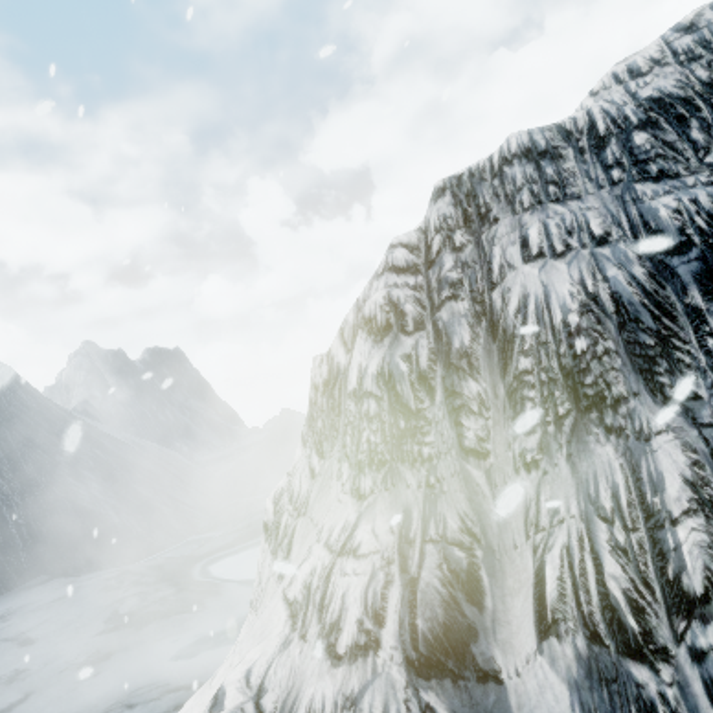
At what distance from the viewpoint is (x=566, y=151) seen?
4778 millimetres

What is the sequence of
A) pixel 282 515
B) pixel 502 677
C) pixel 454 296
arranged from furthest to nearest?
pixel 282 515
pixel 454 296
pixel 502 677

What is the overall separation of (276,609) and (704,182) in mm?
3993

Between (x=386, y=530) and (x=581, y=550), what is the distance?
1.11 meters

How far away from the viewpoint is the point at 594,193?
4.46m

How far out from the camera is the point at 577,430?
3419 mm

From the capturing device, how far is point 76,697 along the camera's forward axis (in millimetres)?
8179

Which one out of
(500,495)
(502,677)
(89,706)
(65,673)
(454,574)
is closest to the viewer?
(502,677)

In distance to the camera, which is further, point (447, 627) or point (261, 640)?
point (261, 640)

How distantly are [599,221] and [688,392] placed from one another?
4.74 ft

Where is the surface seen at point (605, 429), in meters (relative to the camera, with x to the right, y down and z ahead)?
(1.36, 0.42, 3.36)

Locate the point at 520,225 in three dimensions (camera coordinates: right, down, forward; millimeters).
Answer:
(1200, -956, 4556)

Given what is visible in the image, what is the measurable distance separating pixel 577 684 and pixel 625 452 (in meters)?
1.22

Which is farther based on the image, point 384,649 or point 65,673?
point 65,673

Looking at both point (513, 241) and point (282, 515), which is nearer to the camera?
point (513, 241)

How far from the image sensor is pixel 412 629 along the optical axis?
2.96m

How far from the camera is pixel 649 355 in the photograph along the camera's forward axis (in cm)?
348

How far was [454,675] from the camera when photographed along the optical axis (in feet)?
9.30

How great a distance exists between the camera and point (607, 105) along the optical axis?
481cm

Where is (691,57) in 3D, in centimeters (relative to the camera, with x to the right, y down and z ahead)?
(256, -228, 494)

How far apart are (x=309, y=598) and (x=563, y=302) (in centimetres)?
246

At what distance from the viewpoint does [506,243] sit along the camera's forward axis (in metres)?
4.52

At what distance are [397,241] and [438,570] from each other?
285 cm
